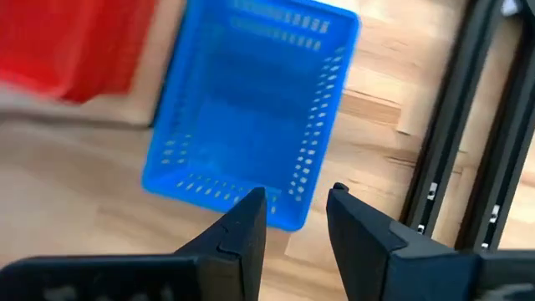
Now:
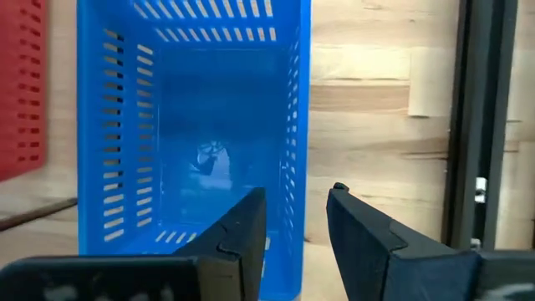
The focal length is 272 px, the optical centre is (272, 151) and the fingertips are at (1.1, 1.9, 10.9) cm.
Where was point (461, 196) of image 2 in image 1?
[418, 194]
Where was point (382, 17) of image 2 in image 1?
[394, 56]
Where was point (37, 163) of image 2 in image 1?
[121, 92]
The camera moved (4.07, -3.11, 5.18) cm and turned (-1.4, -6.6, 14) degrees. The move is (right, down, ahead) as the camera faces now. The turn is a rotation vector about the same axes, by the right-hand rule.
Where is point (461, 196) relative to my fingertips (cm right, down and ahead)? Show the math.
In image 1: (418, 194)
Lens distortion: small
Without the rotation = (418, 194) rotated by (1.4, 6.6, -14) degrees = (467, 147)
Shift in y = 147 - 196 = -49 px
Pixels from centre = 147 - 151 = -4 px
Depth = (focal length * move down - pixels from centre * move ahead) / shift = (272 * (-3.11) - (-4) * 5.18) / (-49) = (-845.92 - (-20.72)) / (-49) = -825.2 / (-49) = 16.8 cm
Right of the camera = (x - centre x) * depth / focal length = (461 - 272) * 16.8 / 272 = 11.7 cm
Down from the camera = (y - centre y) * depth / focal length = (196 - 151) * 16.8 / 272 = 2.8 cm
From the fingertips = (right, down, depth) - fingertips = (11.7, 2.8, 16.8) - (1.1, 1.9, 10.9) = (10.6, 0.9, 5.9) cm
Between the fingers? no
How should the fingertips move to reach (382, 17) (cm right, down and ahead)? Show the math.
In image 1: (394, 56)
Lens distortion: small
Without the rotation = (394, 56) rotated by (1.4, 6.6, -14) degrees = (405, 10)
Shift in x = 405 - 382 = 23 px
Pixels from centre = 405 - 272 = 133 px
Depth = (focal length * move right - pixels from centre * move ahead) / shift = (272 * 4.07 - 133 * 5.18) / 23 = (1107.04 - 688.94) / 23 = 418.1 / 23 = 18.2 cm
Right of the camera = (x - centre x) * depth / focal length = (382 - 272) * 18.2 / 272 = 7.4 cm
Down from the camera = (y - centre y) * depth / focal length = (17 - 151) * 18.2 / 272 = -9.0 cm
From the fingertips = (right, down, depth) - fingertips = (7.4, -9.0, 18.2) - (1.1, 1.9, 10.9) = (6.3, -10.9, 7.3) cm
Between the fingers? no
